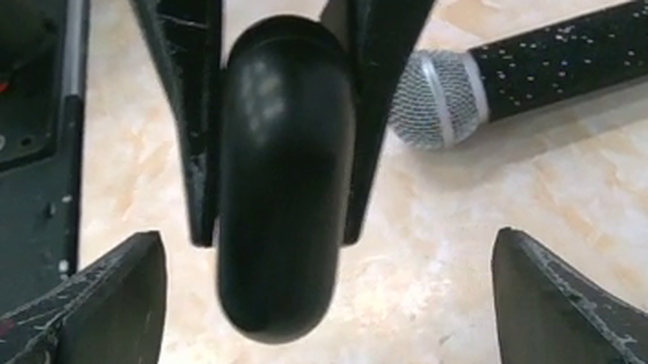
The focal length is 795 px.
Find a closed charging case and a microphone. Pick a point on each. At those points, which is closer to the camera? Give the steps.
Closed charging case: pixel (277, 179), depth ≈ 13.8 cm
Microphone: pixel (621, 46), depth ≈ 38.8 cm
Comparison: 13.8 < 38.8
Closer to the camera: closed charging case
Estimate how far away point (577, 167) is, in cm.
39.0
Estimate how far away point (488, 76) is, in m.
0.385
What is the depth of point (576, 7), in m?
0.453
